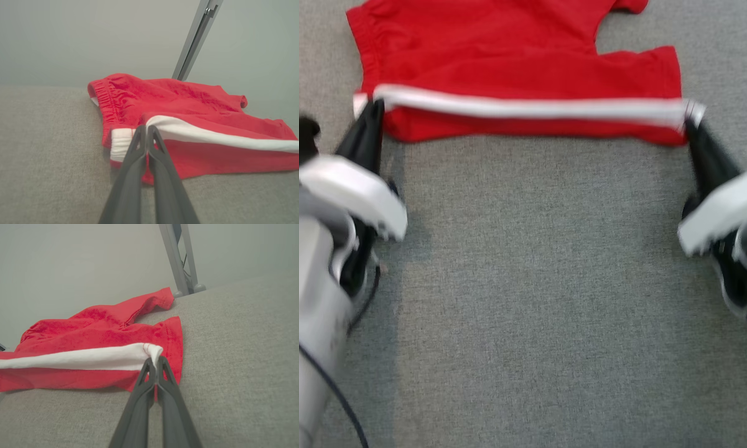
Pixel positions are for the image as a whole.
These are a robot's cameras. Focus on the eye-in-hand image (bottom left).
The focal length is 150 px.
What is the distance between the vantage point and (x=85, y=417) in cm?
14.3

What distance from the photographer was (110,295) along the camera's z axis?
0.588 m

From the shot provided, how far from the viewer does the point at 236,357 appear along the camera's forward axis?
132 mm

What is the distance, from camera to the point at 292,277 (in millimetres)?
194

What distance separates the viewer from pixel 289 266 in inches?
17.55

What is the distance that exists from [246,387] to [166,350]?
0.075 metres

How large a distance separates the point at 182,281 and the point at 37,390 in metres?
0.495

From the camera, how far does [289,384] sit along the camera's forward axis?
0.325 feet

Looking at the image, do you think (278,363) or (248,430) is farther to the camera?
(278,363)

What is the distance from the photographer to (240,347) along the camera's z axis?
0.138 m

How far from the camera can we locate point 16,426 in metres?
0.171

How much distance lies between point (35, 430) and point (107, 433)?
9.5cm

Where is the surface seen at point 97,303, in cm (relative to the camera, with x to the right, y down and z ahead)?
(-20.1, -12.5, 61.8)

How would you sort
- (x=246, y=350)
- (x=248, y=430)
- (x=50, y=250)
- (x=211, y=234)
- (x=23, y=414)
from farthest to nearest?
(x=50, y=250), (x=211, y=234), (x=23, y=414), (x=246, y=350), (x=248, y=430)

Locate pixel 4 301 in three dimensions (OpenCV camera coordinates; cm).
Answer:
(-61.1, -14.4, 65.4)

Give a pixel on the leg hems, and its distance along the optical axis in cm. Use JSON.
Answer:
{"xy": [179, 341], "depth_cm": 15.9}

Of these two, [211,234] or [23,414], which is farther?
[211,234]

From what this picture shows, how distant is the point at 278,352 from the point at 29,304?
816mm
